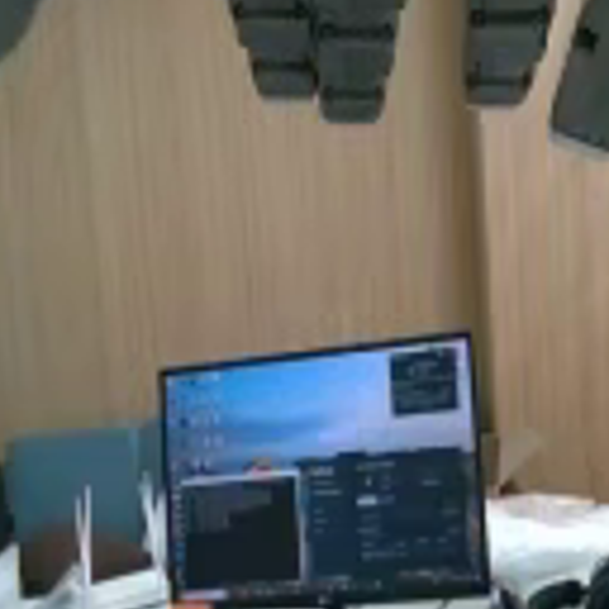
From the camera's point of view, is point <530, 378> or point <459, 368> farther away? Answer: point <530, 378>
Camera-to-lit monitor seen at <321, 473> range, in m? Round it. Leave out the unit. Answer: 1.1
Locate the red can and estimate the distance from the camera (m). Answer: Red can not found.
